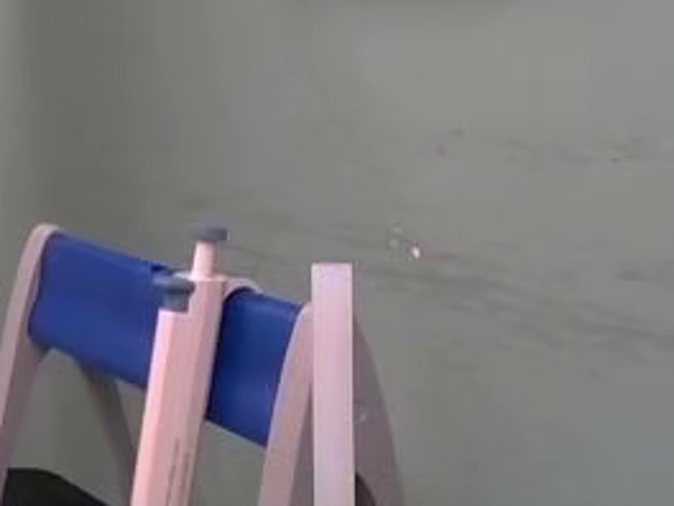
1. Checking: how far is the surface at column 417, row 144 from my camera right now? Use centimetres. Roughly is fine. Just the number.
89
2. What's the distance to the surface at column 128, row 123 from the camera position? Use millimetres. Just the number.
1220
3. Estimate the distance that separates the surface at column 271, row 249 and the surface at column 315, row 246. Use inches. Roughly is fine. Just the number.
3
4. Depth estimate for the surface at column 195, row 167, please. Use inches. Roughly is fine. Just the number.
45
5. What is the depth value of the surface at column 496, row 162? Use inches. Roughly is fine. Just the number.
33
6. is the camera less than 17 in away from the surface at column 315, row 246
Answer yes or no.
no
